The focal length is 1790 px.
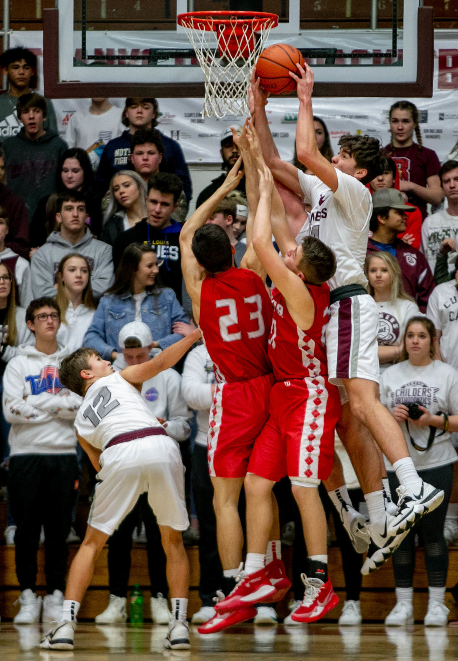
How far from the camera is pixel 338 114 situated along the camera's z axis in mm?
20016

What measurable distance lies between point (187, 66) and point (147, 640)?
4.26m

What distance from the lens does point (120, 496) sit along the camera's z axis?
1155 cm

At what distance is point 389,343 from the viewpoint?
47.4 ft

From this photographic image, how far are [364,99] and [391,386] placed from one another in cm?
684

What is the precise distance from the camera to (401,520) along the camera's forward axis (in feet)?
32.3

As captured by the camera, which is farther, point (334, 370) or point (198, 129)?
point (198, 129)

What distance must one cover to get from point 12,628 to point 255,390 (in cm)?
313

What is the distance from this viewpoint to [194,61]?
13.3 metres

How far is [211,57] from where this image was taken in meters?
12.5

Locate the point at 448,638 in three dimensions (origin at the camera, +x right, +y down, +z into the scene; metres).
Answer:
(1.43, 2.01, 11.62)

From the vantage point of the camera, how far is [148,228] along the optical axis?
1579cm

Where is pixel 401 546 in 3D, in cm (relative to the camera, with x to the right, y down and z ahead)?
(128, 160, 1323)

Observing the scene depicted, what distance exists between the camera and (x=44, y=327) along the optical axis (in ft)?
46.2

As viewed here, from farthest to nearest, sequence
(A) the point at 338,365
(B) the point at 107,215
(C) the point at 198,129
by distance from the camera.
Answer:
(C) the point at 198,129 > (B) the point at 107,215 > (A) the point at 338,365

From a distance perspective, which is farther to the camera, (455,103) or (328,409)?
(455,103)

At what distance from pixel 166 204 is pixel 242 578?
5.67 meters

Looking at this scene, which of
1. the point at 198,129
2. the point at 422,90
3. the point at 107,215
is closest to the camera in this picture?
the point at 422,90

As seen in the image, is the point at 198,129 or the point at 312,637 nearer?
the point at 312,637

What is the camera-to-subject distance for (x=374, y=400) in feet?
34.2

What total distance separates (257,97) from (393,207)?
4.06 metres

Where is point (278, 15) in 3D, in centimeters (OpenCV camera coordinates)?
(37, -234, 1327)

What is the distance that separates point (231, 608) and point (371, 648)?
1.02 meters
